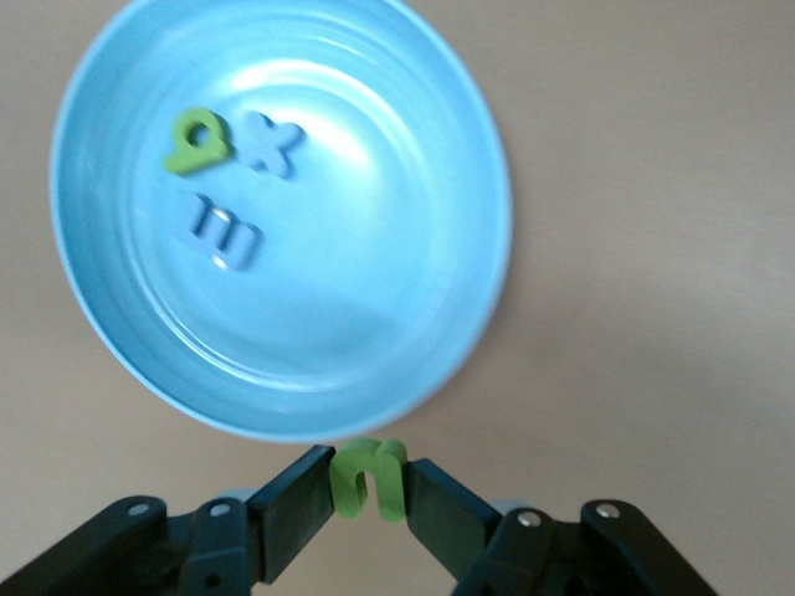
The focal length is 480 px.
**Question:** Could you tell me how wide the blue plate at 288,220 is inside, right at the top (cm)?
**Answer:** around 18.9 centimetres

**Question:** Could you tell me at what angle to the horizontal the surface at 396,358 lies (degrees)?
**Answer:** around 31 degrees

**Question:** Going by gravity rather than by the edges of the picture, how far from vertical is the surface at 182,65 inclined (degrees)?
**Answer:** around 67 degrees

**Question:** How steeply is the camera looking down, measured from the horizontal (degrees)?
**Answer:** around 75 degrees

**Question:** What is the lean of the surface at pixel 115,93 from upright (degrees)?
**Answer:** around 42 degrees

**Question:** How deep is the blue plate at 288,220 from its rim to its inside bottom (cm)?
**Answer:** around 2.3 centimetres

